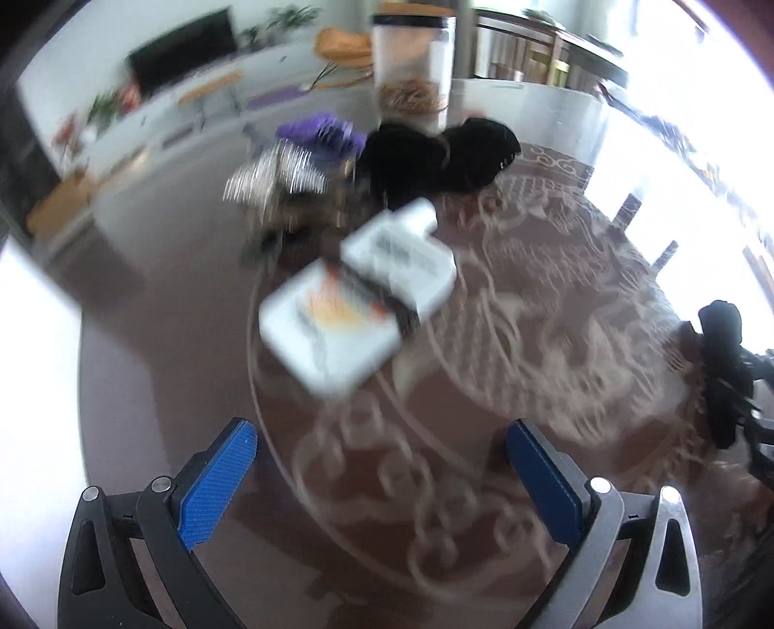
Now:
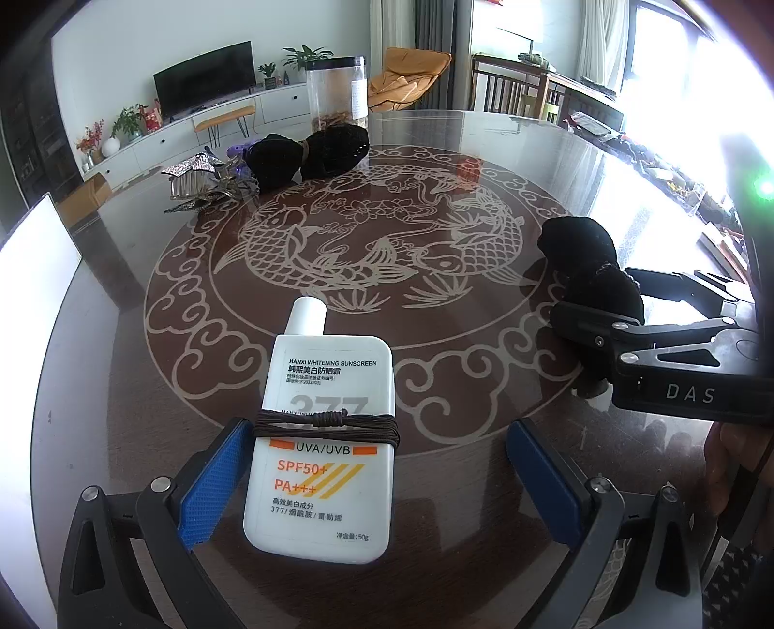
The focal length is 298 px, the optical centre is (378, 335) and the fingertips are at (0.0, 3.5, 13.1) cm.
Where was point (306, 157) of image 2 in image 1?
[447, 164]
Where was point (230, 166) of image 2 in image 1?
[336, 175]
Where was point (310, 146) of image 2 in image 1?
[451, 149]
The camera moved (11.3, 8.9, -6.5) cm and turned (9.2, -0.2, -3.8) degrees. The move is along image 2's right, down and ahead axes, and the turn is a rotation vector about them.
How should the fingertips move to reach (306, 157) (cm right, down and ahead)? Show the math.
Same point in image 1: (447, 164)
Lens distortion: too large to triangulate
Estimated depth ≈ 23.4 cm
Right of the camera ≈ -6.6 cm
Down from the camera ≈ -16.4 cm
From the fingertips = (right, down, depth) - fingertips = (-6.6, -16.4, 23.4) - (0.0, 3.5, 13.1) = (-6.6, -19.9, 10.3) cm
Would the fingertips close on that exact spot? no
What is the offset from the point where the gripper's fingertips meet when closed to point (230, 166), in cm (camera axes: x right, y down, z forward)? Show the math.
Same point in image 1: (336, 175)
Lens distortion: too large to triangulate
Estimated depth ≈ 20.6 cm
Right of the camera ≈ -12.9 cm
Down from the camera ≈ -14.8 cm
From the fingertips = (right, down, depth) - fingertips = (-12.9, -14.8, 20.6) - (0.0, 3.5, 13.1) = (-12.9, -18.3, 7.5) cm
Would the fingertips close on that exact spot? no
